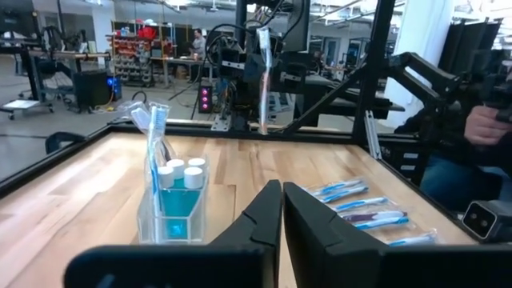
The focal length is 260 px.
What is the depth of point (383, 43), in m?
0.68
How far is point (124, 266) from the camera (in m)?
0.04
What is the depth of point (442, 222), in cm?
43.3
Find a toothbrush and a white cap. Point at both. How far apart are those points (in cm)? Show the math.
Toothbrush: at (397, 220), depth ~ 41.6 cm
White cap: at (194, 178), depth ~ 32.8 cm
Gap across the image ~ 31.5 cm
Depth gap = 41.6 - 32.8 = 8.8 cm
Straight-line distance = sqrt(gap across the image**2 + depth gap**2) = sqrt(31.5**2 + 8.8**2) = 32.7 cm
